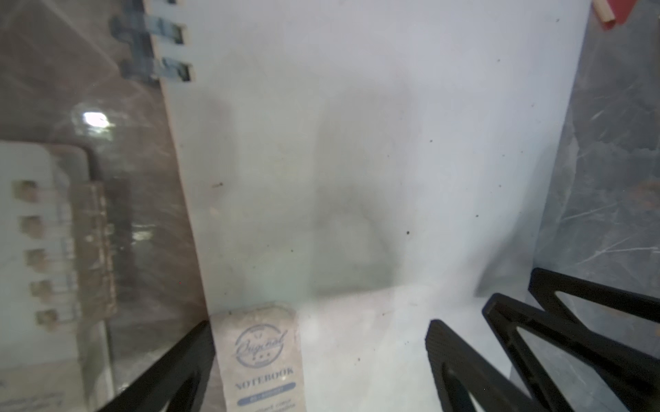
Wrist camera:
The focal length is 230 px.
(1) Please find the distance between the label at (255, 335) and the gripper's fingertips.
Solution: About 31 millimeters from the label at (255, 335).
